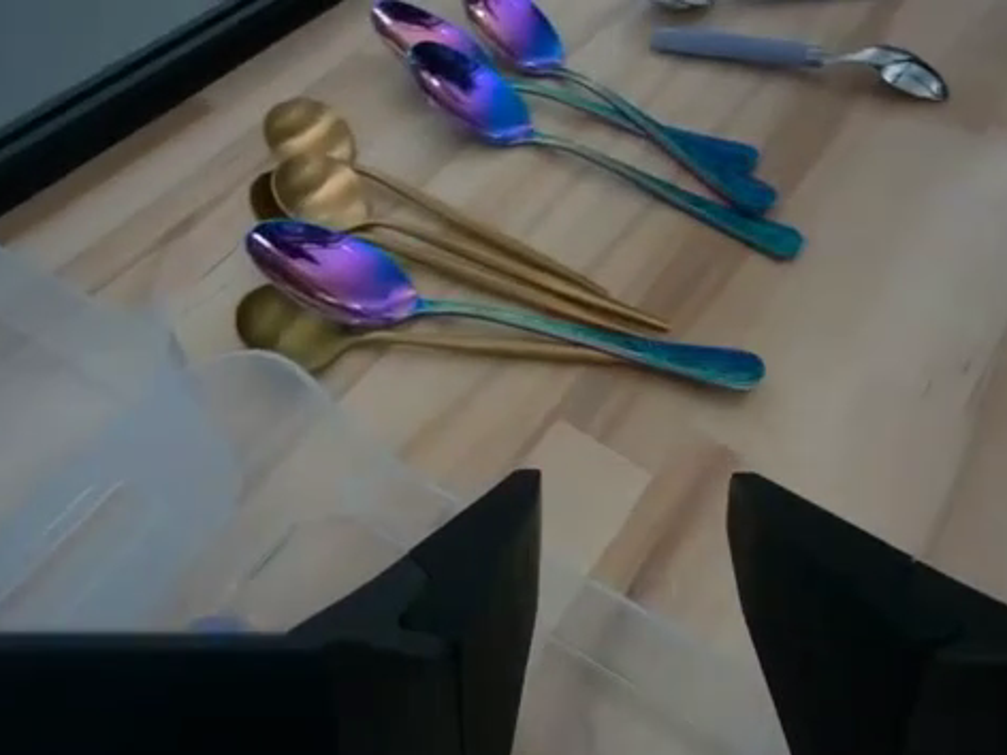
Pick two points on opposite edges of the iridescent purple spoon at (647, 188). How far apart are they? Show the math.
Actual size ~ 19.6 cm
Edges: (410, 61), (780, 259)
Size in the image = sqrt((780 - 410)**2 + (259 - 61)**2) = 420 px
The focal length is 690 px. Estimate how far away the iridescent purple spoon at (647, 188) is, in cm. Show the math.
Distance = focal length * actual size / size in the image = 690 * 19.6 / 420 = 32.2 cm
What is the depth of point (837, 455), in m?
0.263
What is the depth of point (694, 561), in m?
0.239
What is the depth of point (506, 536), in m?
0.080
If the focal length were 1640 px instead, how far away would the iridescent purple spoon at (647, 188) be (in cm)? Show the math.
Distance = focal length * actual size / size in the image = 1640 * 19.6 / 420 = 76.5 cm
